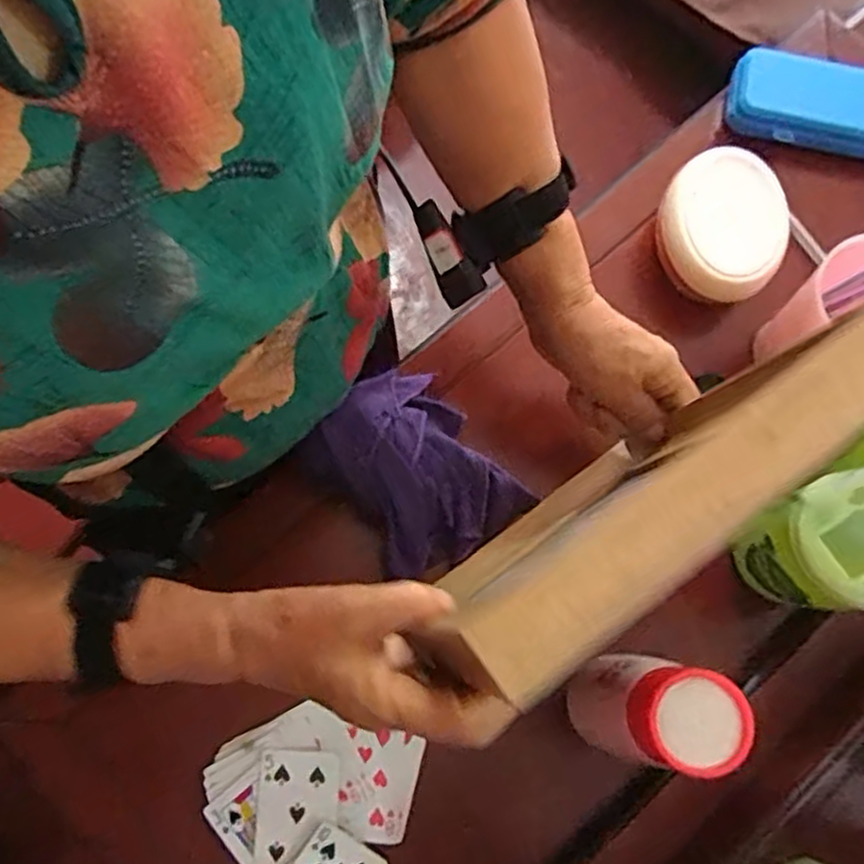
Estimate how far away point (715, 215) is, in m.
0.564
